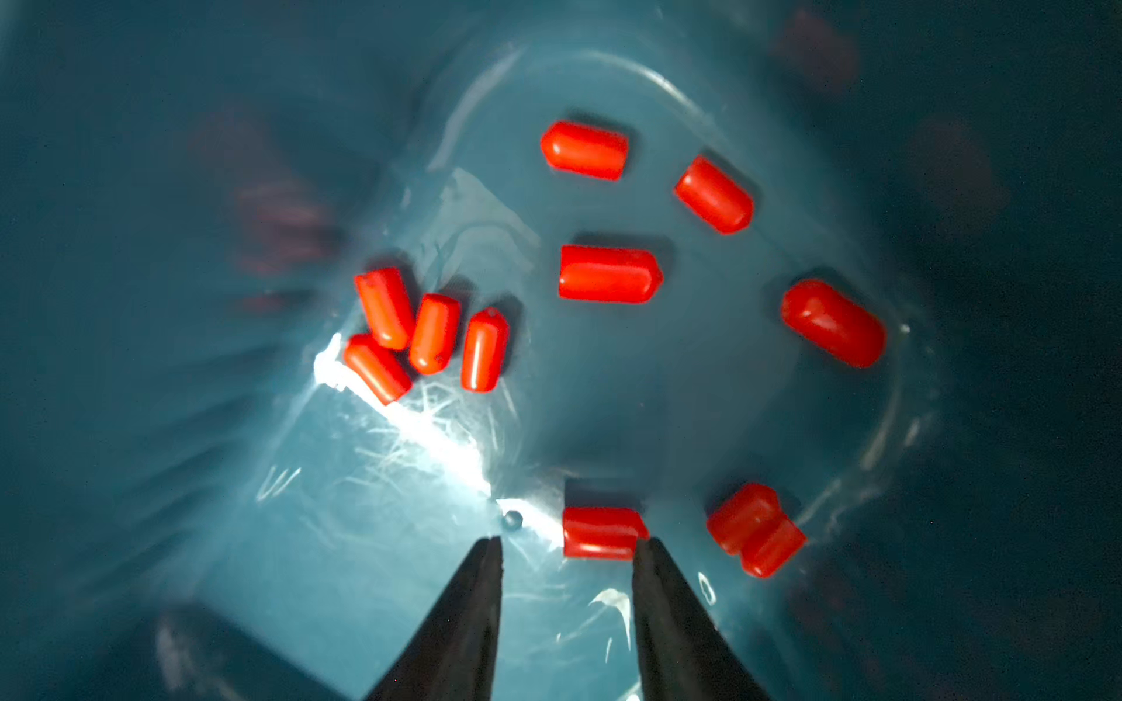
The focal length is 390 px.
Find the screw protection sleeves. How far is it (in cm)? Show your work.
Pixel: (609, 275)
Edge pixels: (560, 272), (662, 278)
Size in the image = √((662 - 560)² + (278 - 272)²) = 102 px
True size ≈ 2.4 cm
Distance from the camera = focal length × true size / size in the image = 390 × 2.4 / 102 = 9.2 cm
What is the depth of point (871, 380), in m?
0.102
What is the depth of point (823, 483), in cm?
10.8
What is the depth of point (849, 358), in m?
0.096
